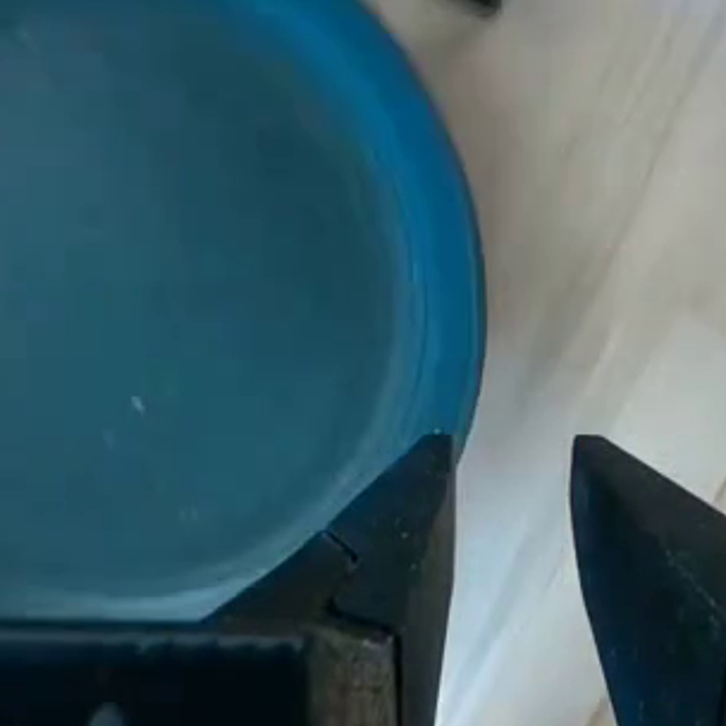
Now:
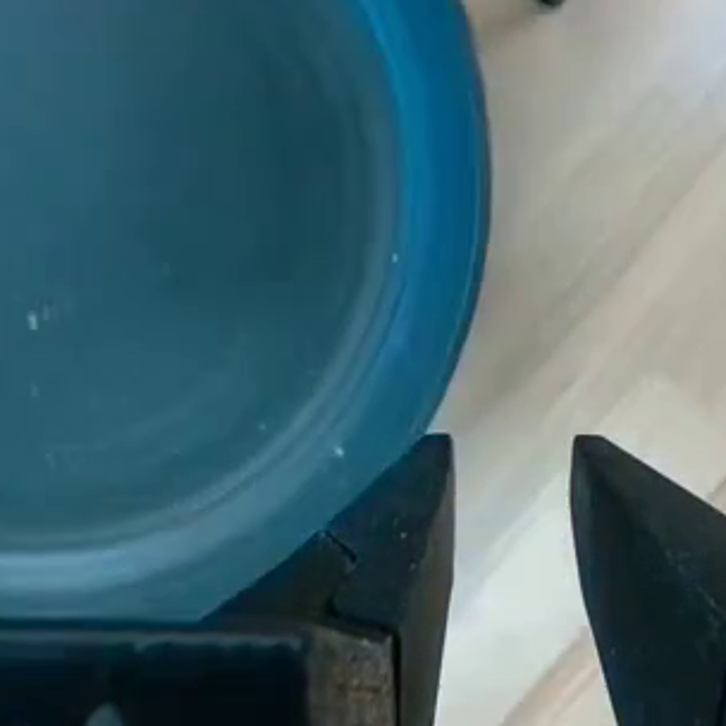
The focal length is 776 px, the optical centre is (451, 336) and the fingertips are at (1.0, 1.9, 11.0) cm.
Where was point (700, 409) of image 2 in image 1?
out of view
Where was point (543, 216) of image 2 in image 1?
[540, 199]
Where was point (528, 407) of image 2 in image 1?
[571, 374]
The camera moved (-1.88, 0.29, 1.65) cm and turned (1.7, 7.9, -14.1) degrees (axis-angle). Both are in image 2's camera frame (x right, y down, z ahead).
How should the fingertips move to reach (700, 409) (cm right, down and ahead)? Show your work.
Match in image 1: out of view, so can't triangulate
Depth: about 18.4 cm
Right of the camera = (x - centre x) * depth / focal length = (700 - 451) * 18.4 / 776 = 5.9 cm
Down from the camera = (y - centre y) * depth / focal length = (409 - 336) * 18.4 / 776 = 1.7 cm
From the fingertips = (right, down, depth) - fingertips = (5.9, 1.7, 18.4) - (1.0, 1.9, 11.0) = (4.9, -0.2, 7.4) cm
Between the fingers? no
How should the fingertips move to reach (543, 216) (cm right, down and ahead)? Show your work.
Match in image 1: (540, 199)
Lens distortion: small
With the camera's turn undone = (540, 199) rotated by (-1.7, -7.9, 14.1) degrees = (461, 236)
Shift in x = 461 - 543 = -82 px
Pixels from centre = 461 - 451 = 10 px
Depth = (focal length * move right - pixels from centre * move ahead) / shift = (776 * (-1.88) - 10 * 1.65) / (-82) = (-1458.88 - 16.5) / (-82) = -1475.38 / (-82) = 18.0 cm
Right of the camera = (x - centre x) * depth / focal length = (543 - 451) * 18.0 / 776 = 2.1 cm
Down from the camera = (y - centre y) * depth / focal length = (216 - 336) * 18.0 / 776 = -2.8 cm
From the fingertips = (right, down, depth) - fingertips = (2.1, -2.8, 18.0) - (1.0, 1.9, 11.0) = (1.1, -4.7, 7.0) cm
Between the fingers? no
